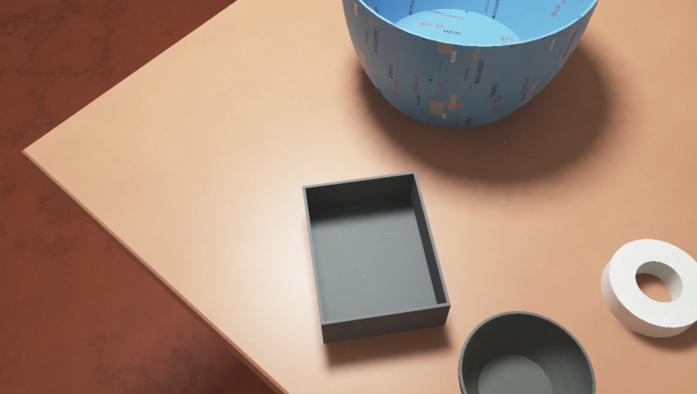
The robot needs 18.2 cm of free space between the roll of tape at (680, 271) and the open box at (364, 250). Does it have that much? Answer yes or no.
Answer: no
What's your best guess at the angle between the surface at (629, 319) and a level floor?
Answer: 90°
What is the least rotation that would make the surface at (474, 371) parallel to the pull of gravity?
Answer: 41°
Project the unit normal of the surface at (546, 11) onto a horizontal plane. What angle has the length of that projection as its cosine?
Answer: 18°
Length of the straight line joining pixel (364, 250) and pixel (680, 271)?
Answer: 22.5 cm
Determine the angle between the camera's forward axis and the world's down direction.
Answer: 33°
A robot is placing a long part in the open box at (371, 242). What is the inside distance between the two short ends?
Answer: 10.6 cm
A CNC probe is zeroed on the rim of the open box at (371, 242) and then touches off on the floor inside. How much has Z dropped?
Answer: 3.3 cm
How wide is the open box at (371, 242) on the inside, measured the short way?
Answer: 8.2 cm
